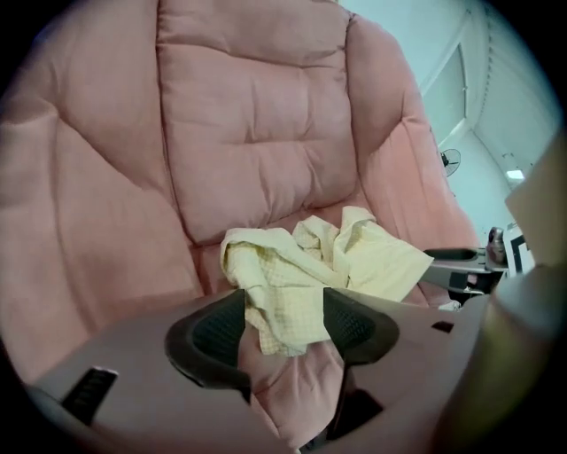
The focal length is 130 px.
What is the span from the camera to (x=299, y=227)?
25.4cm

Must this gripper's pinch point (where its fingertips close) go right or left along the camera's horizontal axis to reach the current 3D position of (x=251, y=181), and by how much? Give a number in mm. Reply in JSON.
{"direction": "left", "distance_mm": 57}

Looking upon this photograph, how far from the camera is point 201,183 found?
0.154 m

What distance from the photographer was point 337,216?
29.3 cm

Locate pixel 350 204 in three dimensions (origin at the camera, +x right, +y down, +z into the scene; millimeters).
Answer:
(162, -53, 302)

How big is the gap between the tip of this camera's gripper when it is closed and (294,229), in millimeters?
157

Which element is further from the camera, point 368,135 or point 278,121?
point 368,135

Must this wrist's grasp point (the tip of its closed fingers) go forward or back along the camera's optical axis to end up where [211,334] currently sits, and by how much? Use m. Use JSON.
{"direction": "back", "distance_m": 0.060}

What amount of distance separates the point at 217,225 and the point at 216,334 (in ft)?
0.515

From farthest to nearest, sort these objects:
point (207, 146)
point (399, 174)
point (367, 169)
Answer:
point (367, 169), point (399, 174), point (207, 146)

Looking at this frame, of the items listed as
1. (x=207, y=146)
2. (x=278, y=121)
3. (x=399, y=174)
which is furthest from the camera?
(x=399, y=174)

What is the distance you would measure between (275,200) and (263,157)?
75 millimetres

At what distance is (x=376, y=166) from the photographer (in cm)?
24.7

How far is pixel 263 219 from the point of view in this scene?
0.233 meters

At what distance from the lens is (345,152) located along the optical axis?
0.808ft

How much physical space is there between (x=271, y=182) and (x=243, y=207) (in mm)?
62

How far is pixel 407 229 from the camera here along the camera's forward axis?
0.725 feet

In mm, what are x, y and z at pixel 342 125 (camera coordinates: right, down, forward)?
(119, -203, 220)

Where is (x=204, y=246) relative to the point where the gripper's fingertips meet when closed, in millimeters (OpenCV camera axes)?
(-134, -21, 85)

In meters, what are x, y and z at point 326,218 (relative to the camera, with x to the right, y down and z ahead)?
(0.097, -0.018, 0.293)

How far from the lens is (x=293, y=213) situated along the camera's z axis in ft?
0.877

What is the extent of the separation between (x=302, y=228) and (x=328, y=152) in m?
0.158

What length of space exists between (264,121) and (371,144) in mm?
233

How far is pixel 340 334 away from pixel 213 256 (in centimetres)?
19.1

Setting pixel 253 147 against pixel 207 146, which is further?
pixel 253 147

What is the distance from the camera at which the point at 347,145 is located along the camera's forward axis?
242 mm

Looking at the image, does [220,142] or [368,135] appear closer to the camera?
[220,142]
